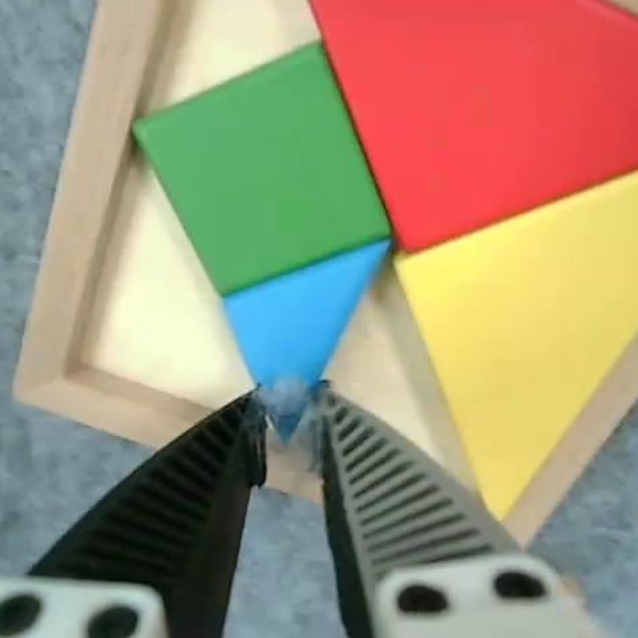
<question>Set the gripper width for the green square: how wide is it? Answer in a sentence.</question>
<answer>The green square has a width of 3.4 centimeters.</answer>
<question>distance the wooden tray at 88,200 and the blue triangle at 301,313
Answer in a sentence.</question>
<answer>The vector from the wooden tray to the blue triangle at 301,313 has a length of 4.5 centimeters.</answer>
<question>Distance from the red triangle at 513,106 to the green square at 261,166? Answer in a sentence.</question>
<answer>The straight-line distance between the green square and the red triangle at 513,106 is 4.3 centimeters.</answer>
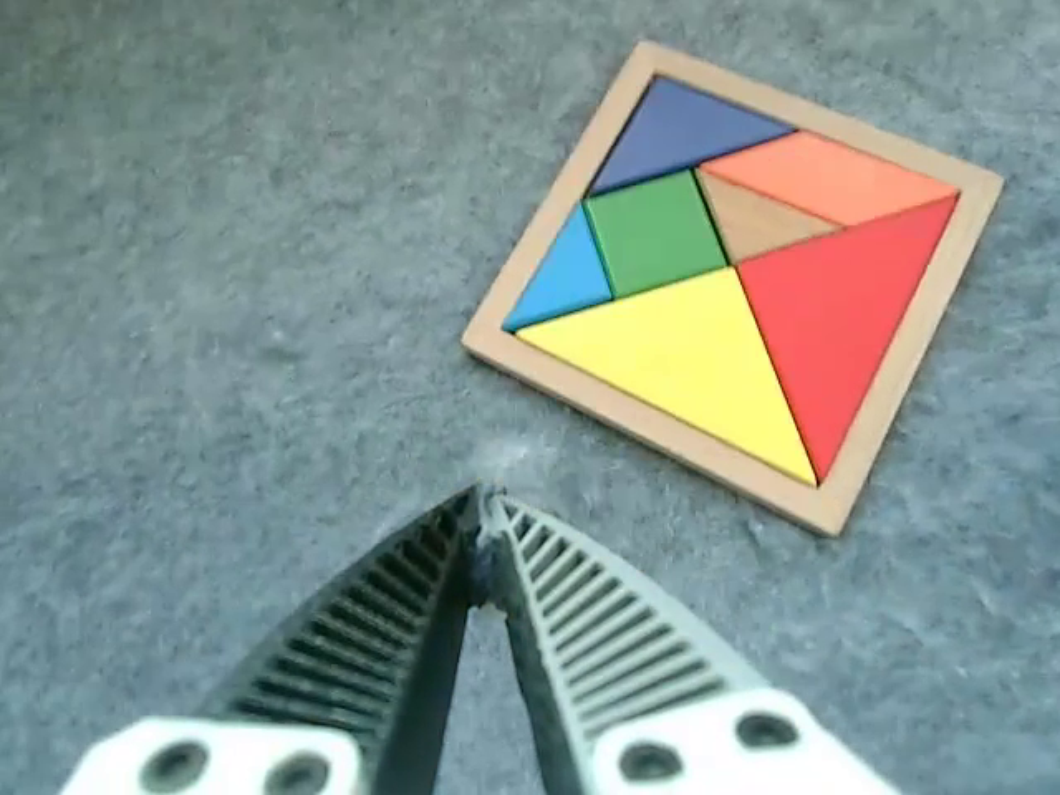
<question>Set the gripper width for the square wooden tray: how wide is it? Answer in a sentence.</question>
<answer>The square wooden tray has a width of 12.1 centimeters.</answer>
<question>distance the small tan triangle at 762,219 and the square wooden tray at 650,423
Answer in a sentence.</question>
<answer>The vector from the small tan triangle at 762,219 to the square wooden tray has a length of 7.1 centimeters.</answer>
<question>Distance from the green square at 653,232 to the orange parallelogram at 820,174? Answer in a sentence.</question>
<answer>The straight-line distance between the orange parallelogram and the green square is 5.3 centimeters.</answer>
